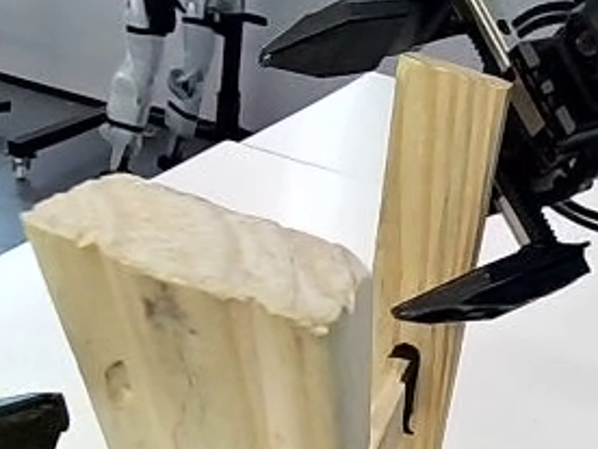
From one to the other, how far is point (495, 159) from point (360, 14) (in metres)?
0.068

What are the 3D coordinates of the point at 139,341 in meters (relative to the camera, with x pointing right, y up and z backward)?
(-0.024, -0.018, -0.102)

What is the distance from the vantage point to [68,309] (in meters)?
0.105

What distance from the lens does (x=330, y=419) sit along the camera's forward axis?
94 millimetres

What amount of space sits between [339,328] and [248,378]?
0.056 feet

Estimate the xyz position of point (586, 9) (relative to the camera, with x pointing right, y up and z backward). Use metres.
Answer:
(0.099, 0.072, -0.233)

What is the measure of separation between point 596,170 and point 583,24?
0.055m

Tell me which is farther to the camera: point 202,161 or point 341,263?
point 202,161

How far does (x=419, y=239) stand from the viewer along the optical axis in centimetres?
22.2

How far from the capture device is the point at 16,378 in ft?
1.329

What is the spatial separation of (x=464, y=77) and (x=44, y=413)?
0.495 feet

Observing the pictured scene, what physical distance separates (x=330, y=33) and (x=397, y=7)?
28 millimetres

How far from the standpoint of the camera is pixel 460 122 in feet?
0.682

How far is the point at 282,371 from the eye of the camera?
0.092m

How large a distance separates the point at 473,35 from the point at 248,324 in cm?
19.3

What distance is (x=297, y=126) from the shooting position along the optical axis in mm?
969

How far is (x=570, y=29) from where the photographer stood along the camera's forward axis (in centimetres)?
24.0

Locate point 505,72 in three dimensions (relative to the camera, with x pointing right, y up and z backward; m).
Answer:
(0.076, 0.054, -0.247)

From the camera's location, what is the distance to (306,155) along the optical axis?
0.865 metres
